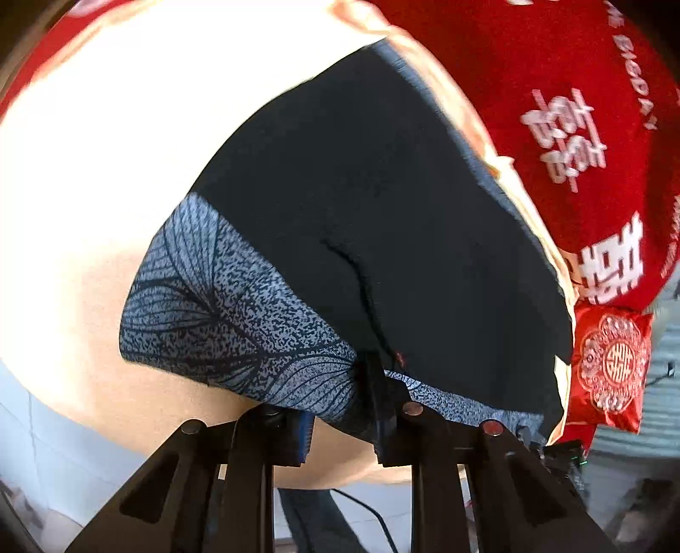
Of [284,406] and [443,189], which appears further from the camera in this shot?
[443,189]

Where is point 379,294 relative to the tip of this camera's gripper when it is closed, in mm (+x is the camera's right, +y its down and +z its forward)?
(22, -31, 23)

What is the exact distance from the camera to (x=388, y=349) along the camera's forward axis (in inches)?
6.21

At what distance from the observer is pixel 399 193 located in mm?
172

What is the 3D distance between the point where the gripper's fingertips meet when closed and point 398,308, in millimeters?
53

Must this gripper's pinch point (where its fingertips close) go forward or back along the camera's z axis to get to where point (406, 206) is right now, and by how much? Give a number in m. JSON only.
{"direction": "forward", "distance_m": 0.045}

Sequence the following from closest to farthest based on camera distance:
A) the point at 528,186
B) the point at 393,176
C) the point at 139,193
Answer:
the point at 139,193 → the point at 393,176 → the point at 528,186

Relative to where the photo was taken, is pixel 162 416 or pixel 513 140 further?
pixel 513 140

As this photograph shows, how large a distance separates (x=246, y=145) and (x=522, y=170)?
0.46 metres

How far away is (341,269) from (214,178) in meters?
0.08

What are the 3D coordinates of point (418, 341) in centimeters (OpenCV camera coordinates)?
(5.2, 3.7, 17.4)

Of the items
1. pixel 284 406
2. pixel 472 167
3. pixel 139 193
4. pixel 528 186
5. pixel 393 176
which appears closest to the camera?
pixel 284 406

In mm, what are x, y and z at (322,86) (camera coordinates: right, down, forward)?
(-14, -141, 144)

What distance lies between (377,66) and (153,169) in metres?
0.21

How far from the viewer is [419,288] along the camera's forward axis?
17.7cm

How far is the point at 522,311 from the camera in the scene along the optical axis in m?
0.30

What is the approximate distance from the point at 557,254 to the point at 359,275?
579 mm

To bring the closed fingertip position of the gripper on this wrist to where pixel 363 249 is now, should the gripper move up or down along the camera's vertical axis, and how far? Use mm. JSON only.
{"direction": "up", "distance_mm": 56}

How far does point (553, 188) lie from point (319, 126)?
0.46 meters

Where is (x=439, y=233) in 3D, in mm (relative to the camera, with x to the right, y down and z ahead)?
(78, -43, 199)

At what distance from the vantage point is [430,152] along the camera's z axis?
20.8 cm

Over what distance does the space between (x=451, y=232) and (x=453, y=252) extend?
0.062ft

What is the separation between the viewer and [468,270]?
0.22 metres

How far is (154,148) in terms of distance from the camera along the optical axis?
0.11 meters

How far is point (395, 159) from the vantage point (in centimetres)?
17.3

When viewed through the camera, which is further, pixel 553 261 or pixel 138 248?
pixel 553 261

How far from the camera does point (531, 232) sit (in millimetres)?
358
